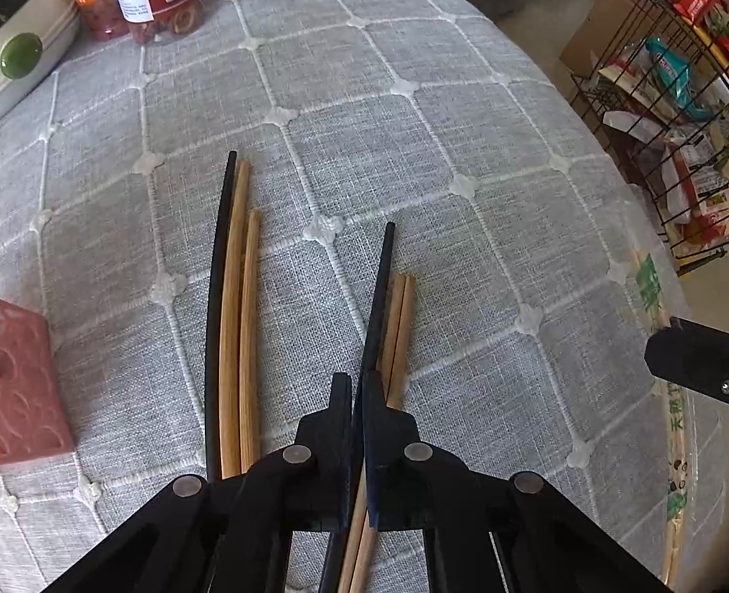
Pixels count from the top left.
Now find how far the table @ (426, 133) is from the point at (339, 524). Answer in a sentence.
The direct distance between the point at (339, 524) and the table @ (426, 133) works out to 175 mm.
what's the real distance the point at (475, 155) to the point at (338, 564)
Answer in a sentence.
Measured point to point, the point at (475, 155) and the point at (338, 564) are 203 mm apart.
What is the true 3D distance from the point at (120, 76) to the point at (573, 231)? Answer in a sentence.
distance from the point at (120, 76) to the point at (573, 231) is roughly 294 mm
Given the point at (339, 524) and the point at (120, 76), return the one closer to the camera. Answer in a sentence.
Of the two, the point at (339, 524) and the point at (120, 76), the one nearest the camera is the point at (339, 524).
